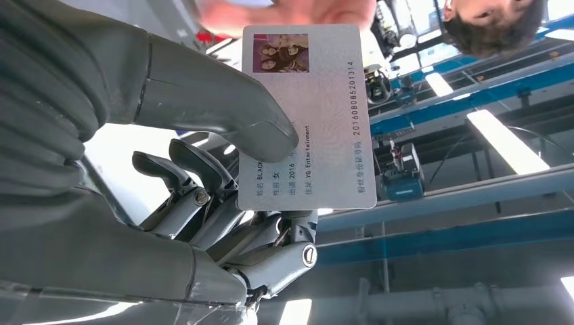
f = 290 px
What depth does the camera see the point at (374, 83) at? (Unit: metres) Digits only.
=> 2.096
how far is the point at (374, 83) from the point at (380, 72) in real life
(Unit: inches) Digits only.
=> 3.5
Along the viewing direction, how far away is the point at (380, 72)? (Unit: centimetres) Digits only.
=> 204.6
